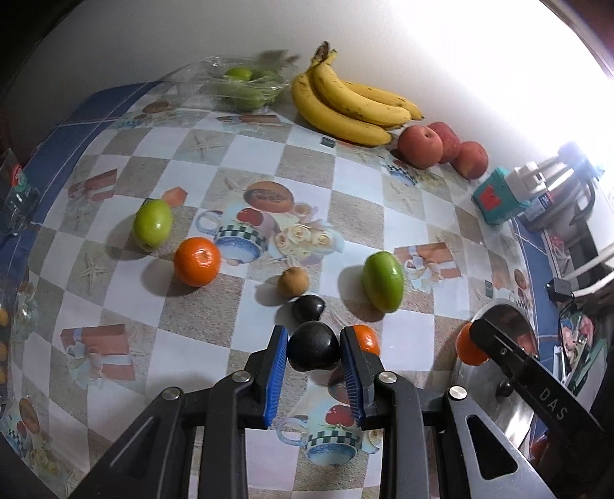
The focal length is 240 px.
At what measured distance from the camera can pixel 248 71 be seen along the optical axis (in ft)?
0.971

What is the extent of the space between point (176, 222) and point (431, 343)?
291 millimetres

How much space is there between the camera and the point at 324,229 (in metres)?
0.240

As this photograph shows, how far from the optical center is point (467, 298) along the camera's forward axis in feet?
0.832

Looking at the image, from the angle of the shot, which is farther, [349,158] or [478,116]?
[478,116]

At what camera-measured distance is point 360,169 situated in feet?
0.936

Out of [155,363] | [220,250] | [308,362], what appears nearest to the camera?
[308,362]

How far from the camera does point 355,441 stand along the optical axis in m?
0.166

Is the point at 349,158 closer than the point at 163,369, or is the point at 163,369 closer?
the point at 163,369

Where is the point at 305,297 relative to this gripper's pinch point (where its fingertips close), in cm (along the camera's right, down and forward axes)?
(-0.4, -1.3, 5.9)

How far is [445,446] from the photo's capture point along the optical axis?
0.161ft

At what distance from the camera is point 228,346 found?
0.177m

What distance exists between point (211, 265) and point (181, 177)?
133 mm

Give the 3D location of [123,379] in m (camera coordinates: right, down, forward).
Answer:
(-0.160, 0.094, 0.138)

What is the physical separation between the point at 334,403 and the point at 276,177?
0.237 m

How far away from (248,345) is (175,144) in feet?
0.860

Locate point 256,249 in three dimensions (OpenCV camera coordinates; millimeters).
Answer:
(-50, -19, 214)

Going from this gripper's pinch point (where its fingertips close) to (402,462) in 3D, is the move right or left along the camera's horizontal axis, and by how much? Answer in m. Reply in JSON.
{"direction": "right", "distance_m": 0.022}

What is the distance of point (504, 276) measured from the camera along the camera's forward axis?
29.3cm

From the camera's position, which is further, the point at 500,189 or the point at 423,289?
the point at 500,189

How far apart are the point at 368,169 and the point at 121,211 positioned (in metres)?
0.312

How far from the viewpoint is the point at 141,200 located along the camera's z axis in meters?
0.203

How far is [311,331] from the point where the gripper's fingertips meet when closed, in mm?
16

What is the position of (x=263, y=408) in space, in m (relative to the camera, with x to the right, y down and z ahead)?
(-0.015, 0.044, 0.065)

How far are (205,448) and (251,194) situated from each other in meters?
0.233

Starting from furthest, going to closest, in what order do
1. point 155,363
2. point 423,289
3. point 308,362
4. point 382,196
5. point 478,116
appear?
point 478,116 > point 382,196 > point 423,289 > point 155,363 > point 308,362

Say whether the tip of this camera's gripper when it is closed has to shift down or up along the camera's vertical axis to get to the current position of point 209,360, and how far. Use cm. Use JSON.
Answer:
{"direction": "down", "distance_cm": 3.8}
